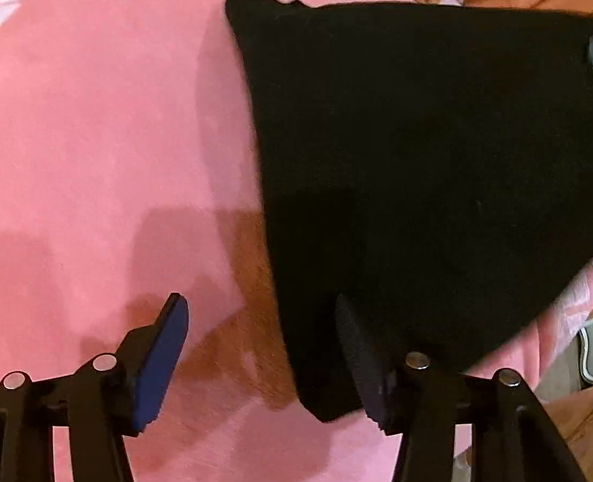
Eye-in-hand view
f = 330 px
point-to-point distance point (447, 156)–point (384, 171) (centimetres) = 3.4
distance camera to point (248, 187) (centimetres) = 16.3
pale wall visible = no
